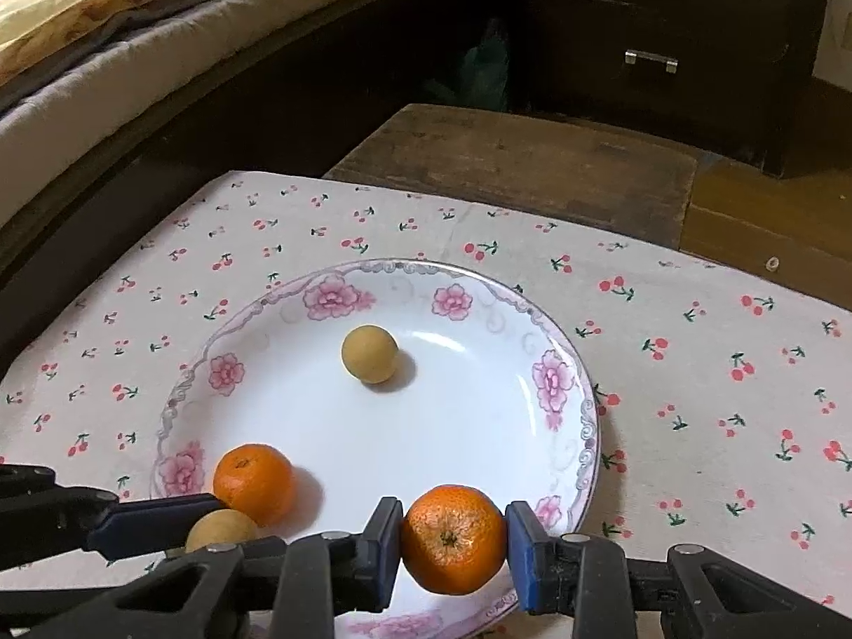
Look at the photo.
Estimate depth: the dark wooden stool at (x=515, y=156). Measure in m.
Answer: Around 0.384 m.
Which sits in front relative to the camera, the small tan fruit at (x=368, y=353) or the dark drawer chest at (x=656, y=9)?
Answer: The small tan fruit.
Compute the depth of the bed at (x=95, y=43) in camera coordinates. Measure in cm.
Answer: Around 26.3 cm.
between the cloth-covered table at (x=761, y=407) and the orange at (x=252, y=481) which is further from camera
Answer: The cloth-covered table.
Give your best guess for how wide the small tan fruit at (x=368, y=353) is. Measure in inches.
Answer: Around 1.1 in.
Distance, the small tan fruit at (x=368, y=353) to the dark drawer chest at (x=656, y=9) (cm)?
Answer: Around 82.2 cm.
